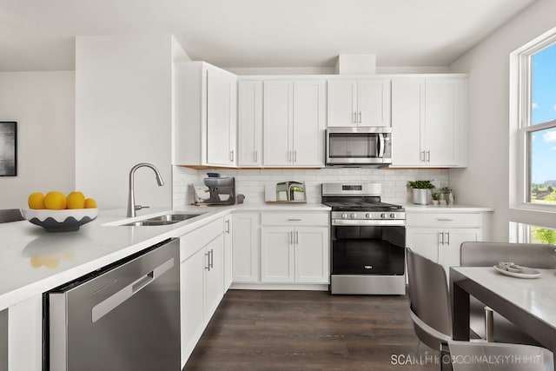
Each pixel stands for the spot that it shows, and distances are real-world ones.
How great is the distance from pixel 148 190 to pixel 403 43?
10.3ft

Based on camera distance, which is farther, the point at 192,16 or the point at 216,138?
the point at 216,138

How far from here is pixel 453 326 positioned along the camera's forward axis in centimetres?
143

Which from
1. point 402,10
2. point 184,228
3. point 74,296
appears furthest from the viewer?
point 402,10

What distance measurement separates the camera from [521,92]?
2.86m

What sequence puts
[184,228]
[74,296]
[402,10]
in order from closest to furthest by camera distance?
1. [74,296]
2. [184,228]
3. [402,10]

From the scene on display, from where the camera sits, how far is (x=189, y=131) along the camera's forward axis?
10.5 ft

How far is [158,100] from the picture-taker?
3.15 meters

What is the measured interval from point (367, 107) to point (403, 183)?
1.10 metres

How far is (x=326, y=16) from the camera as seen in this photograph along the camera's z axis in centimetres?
279

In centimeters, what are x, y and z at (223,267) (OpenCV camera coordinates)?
(-52, 79, 297)

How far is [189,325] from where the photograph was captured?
6.26 ft

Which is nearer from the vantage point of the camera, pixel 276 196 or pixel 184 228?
pixel 184 228

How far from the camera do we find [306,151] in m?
3.65

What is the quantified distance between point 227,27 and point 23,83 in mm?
3037

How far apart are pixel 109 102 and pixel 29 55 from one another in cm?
142

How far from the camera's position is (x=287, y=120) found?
12.0 feet

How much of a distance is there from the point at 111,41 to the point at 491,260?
377 centimetres

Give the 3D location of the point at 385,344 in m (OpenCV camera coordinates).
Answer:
(0.78, 1.15, 2.22)

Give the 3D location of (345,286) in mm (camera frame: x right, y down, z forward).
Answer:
(711, 1065, 3252)

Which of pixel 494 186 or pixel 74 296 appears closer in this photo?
pixel 74 296

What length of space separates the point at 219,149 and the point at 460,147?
2794mm

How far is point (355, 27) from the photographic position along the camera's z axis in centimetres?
300
